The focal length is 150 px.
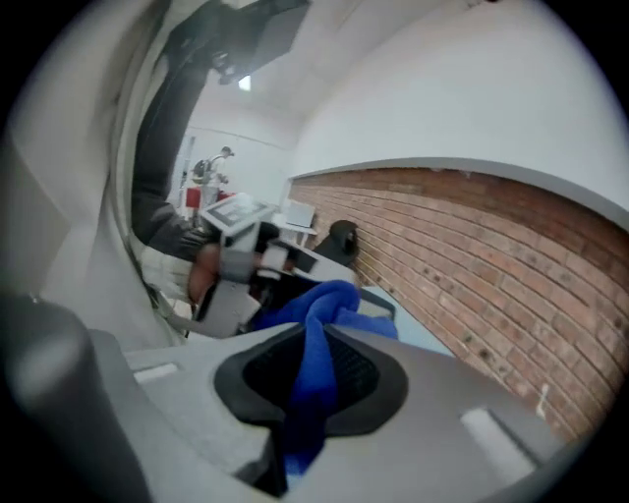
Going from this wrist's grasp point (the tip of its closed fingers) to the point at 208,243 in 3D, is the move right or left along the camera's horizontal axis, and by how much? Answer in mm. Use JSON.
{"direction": "left", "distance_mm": 91}

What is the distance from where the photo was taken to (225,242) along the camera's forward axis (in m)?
0.116

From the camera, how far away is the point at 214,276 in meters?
0.119

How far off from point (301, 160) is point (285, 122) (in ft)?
5.541

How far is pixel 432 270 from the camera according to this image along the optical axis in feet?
1.793

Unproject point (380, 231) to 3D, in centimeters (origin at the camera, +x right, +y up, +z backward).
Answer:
(40.1, 11.9, -86.0)

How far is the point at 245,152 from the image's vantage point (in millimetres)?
3028

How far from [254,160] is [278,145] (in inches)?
27.66

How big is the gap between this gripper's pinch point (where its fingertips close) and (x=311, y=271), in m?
0.048

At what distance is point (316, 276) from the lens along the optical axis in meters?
0.141

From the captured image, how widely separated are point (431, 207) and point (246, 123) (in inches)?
167.67

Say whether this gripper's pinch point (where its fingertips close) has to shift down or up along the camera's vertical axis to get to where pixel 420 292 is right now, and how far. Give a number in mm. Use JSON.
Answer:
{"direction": "down", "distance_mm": 136}

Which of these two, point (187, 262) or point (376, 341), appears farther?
point (187, 262)

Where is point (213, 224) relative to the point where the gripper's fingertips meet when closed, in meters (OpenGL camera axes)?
(-0.088, 0.078, -0.017)

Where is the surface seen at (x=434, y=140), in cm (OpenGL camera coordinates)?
(50.7, 46.6, -44.1)

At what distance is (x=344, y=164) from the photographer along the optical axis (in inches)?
43.36

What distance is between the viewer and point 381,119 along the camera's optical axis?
0.737 metres

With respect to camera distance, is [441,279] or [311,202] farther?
[311,202]

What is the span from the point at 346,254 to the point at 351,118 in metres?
1.286

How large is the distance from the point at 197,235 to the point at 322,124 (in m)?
2.498

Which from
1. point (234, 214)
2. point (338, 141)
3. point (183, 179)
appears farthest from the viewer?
point (183, 179)

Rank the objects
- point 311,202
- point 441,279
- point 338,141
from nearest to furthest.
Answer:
point 441,279 < point 338,141 < point 311,202

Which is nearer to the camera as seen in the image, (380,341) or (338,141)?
(380,341)

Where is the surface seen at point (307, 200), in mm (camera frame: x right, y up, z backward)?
(-120, 753, -2175)

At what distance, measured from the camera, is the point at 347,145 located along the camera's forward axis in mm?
1101

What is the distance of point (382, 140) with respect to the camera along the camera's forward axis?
728mm

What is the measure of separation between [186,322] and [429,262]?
77.5 centimetres
